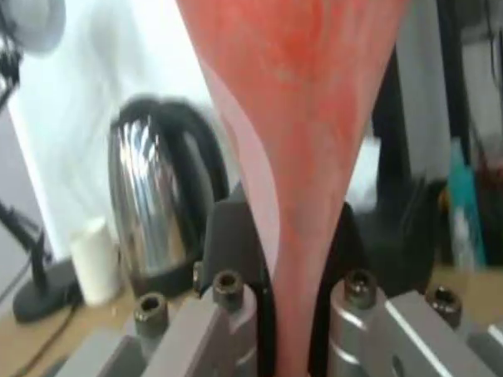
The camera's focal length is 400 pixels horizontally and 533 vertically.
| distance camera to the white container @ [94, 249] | 67.5 cm |
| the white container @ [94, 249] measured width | 7.4 cm |
